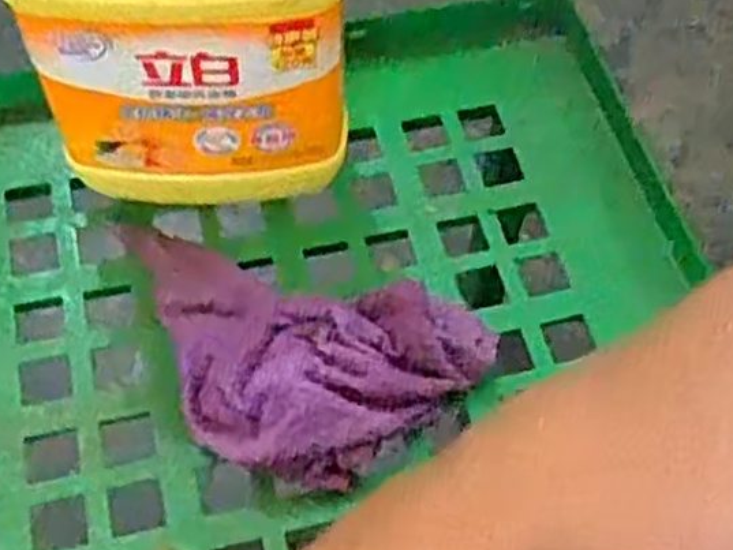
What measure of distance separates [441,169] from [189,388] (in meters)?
0.20

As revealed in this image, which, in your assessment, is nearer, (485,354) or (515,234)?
(485,354)

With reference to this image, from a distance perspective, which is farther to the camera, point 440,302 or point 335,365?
point 440,302

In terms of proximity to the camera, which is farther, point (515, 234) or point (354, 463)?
point (515, 234)

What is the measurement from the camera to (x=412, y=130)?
597 millimetres

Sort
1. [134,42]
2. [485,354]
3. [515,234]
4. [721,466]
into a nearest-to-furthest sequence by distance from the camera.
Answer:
1. [721,466]
2. [134,42]
3. [485,354]
4. [515,234]

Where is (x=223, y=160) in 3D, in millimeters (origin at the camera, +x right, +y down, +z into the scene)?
(-73, -59, 499)

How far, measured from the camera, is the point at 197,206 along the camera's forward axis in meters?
0.54

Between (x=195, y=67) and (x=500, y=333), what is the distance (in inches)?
8.07

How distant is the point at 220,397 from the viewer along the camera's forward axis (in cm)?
46.9

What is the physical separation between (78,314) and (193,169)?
97mm

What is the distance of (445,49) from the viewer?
0.62m

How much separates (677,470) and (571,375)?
47mm

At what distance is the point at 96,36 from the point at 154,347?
159 mm

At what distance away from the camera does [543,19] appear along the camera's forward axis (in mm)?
612

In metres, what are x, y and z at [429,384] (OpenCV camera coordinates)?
(0.031, 0.053, 0.468)

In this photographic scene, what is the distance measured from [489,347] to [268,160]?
0.15 meters

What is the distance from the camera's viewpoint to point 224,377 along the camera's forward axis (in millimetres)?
471

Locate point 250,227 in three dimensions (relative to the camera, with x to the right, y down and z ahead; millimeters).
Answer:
(-64, -27, 541)

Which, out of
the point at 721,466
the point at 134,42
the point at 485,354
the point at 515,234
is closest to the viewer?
the point at 721,466

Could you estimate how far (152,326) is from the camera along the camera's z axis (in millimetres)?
504

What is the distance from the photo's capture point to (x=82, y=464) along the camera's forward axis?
468mm

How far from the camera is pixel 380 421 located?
456 millimetres
